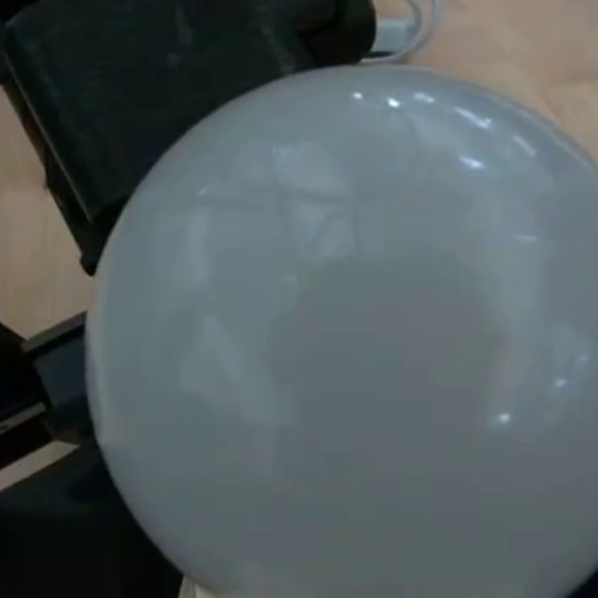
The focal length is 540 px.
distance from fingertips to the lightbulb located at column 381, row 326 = 0.05 meters
